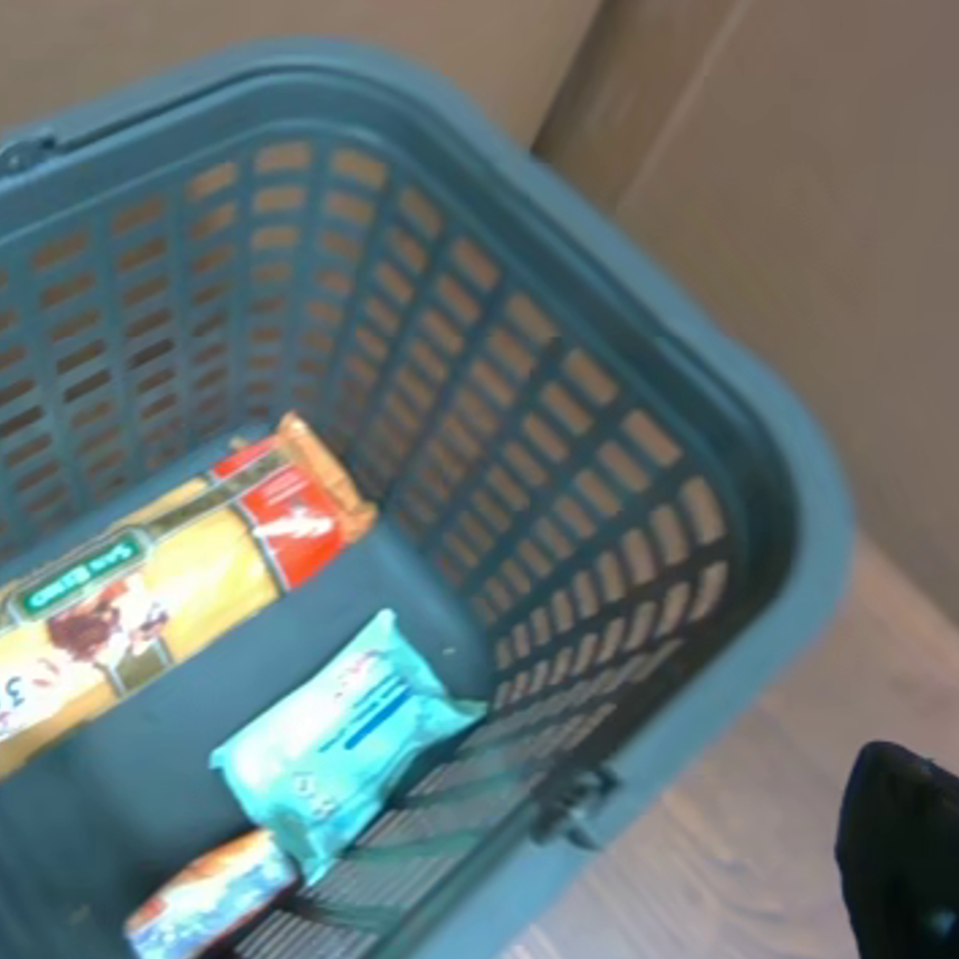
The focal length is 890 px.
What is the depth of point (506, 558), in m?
0.470
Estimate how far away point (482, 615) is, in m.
0.510
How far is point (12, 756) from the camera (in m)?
0.432
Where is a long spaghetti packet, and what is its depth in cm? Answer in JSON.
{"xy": [58, 645], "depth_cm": 44.7}
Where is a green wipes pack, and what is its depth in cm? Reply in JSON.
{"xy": [316, 762], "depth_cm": 45.2}
